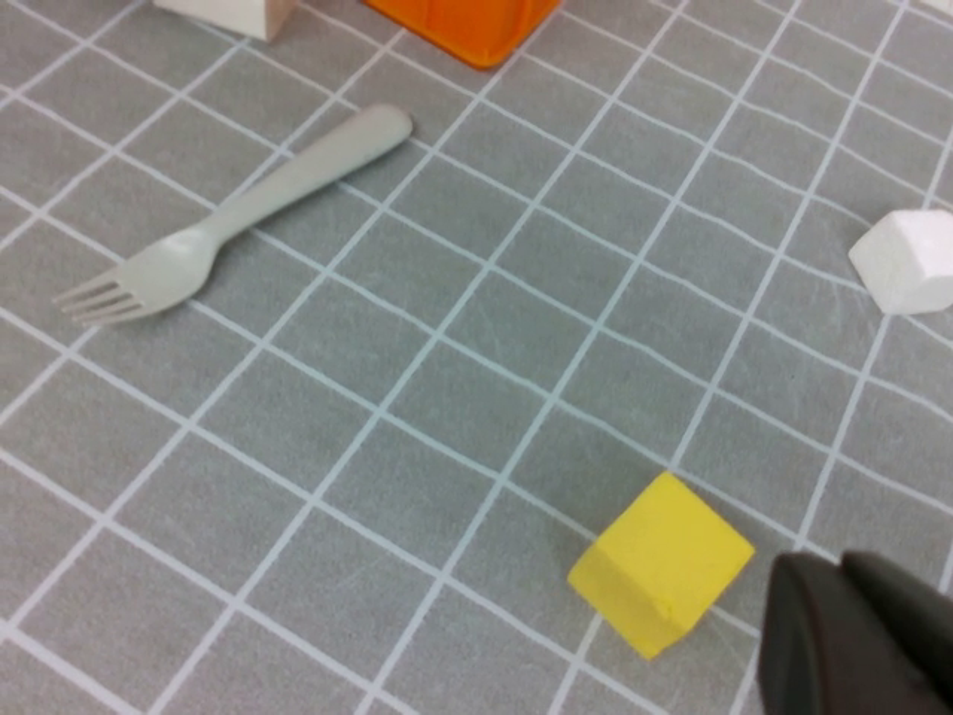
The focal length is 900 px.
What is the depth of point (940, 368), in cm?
34.1
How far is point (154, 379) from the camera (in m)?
0.29
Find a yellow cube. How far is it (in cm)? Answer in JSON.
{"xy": [658, 563], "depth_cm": 24.6}
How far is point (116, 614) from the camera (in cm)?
24.9
